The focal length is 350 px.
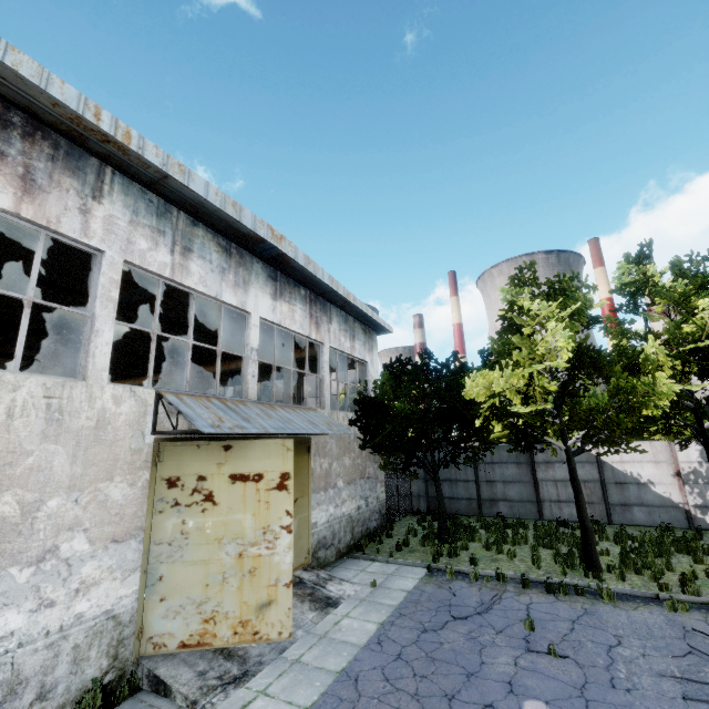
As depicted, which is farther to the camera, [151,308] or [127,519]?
[151,308]

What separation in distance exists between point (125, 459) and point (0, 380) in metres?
2.40

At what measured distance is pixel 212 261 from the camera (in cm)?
954

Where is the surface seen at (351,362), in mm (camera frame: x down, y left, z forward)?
(452, 151, 19281)

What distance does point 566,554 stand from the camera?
11305 millimetres

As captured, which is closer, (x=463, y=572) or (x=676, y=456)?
(x=463, y=572)

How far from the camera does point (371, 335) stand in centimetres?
1858

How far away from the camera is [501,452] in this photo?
1919cm

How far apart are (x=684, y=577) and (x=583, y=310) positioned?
7.84 metres

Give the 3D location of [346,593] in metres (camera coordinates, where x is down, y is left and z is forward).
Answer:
(6.71, 0.23, 9.97)

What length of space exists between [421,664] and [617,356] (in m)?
12.3

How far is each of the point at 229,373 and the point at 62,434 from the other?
57.9 ft

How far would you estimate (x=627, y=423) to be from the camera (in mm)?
10297

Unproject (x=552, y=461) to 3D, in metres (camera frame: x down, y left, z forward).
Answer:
(5.48, -10.13, 18.16)

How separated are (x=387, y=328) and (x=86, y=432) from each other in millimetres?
14233

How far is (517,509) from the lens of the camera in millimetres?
18422

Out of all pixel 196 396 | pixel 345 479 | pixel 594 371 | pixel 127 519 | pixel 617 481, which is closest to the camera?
pixel 127 519

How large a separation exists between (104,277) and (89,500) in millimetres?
4168

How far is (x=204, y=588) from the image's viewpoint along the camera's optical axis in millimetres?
6977

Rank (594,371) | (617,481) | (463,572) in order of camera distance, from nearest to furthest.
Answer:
1. (463,572)
2. (594,371)
3. (617,481)

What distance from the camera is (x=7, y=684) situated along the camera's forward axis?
5047mm

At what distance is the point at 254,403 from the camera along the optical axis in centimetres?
984

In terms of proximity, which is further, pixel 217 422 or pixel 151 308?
pixel 151 308
